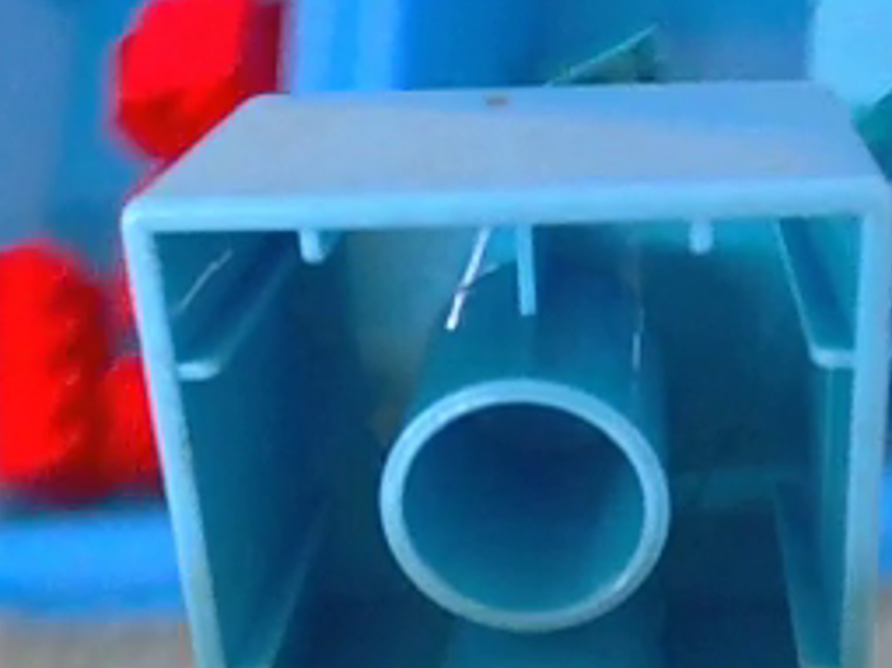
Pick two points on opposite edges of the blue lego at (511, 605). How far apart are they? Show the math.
True size ≈ 3.3 cm
Opposite edges: (190, 605), (869, 605)
Size in the image = 869 − 190 = 679 px
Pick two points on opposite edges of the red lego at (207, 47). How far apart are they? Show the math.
True size ≈ 4.8 cm
Opposite edges: (116, 114), (272, 0)
Size in the image = √((272 − 116)² + (114 − 0)²) = 193 px
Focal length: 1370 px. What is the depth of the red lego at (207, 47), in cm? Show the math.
Depth = focal length × true size ÷ size in the image = 1370 × 4.8 ÷ 193 = 34.1 cm
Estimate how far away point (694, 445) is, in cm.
8.4
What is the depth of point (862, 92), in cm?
32.7
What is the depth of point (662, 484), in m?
0.068
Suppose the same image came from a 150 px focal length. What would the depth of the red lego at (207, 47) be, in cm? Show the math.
Depth = focal length × true size ÷ size in the image = 150 × 4.8 ÷ 193 = 3.7 cm
